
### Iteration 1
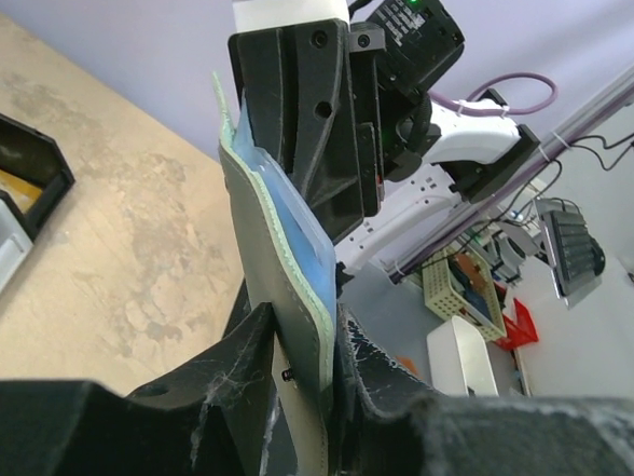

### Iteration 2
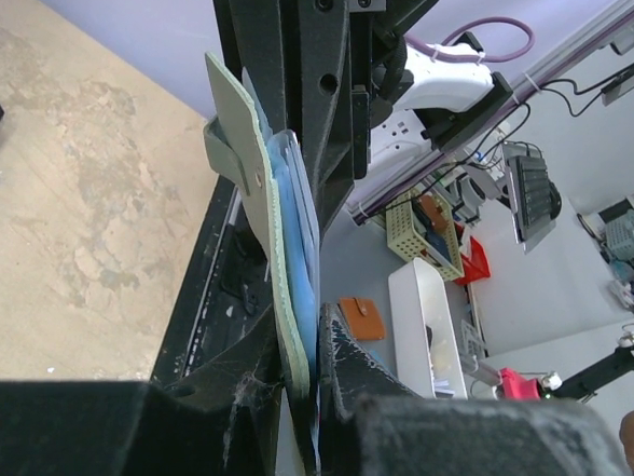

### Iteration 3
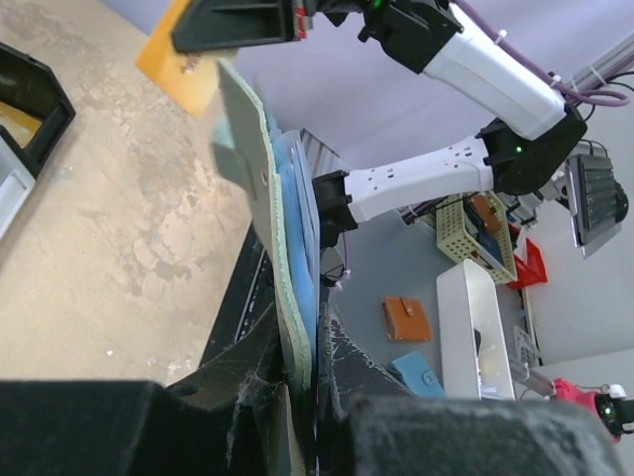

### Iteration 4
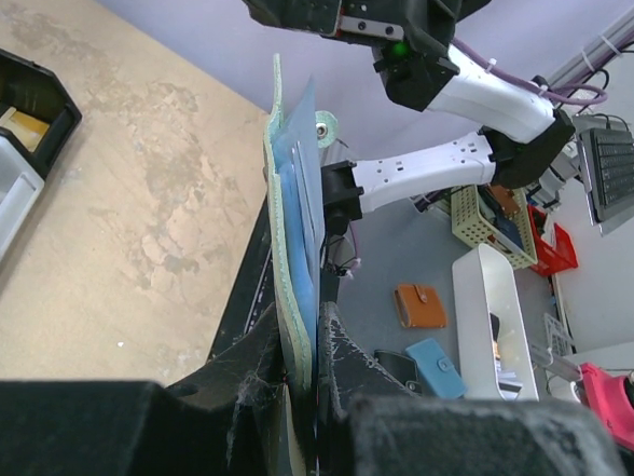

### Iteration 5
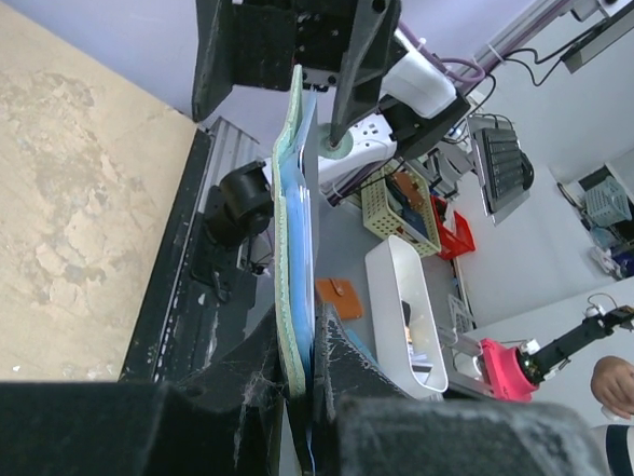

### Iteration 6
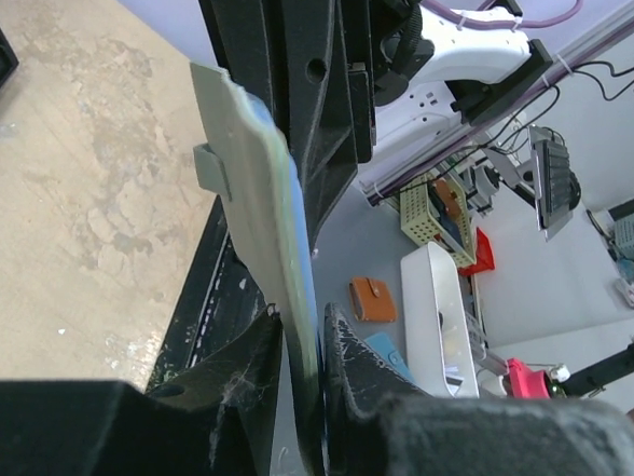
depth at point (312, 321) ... 4.5 inches
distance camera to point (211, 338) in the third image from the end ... 20.8 inches
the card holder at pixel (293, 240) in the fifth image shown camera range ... 4.5 inches
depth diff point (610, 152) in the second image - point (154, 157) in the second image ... 75.5 inches
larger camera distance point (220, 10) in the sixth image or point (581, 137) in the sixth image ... Point (581, 137) in the sixth image
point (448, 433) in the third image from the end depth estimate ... 1.2 inches
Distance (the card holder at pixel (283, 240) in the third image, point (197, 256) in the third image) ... 19.6 inches
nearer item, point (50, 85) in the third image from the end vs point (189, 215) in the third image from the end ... Point (50, 85) in the third image from the end
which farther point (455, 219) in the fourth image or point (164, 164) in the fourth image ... Point (455, 219) in the fourth image
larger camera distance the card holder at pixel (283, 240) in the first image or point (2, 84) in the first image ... Point (2, 84) in the first image
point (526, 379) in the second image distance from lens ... 39.9 inches
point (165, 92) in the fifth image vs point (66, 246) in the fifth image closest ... Point (66, 246) in the fifth image
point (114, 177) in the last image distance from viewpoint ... 20.7 inches
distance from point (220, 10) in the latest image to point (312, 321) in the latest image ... 5.2 inches
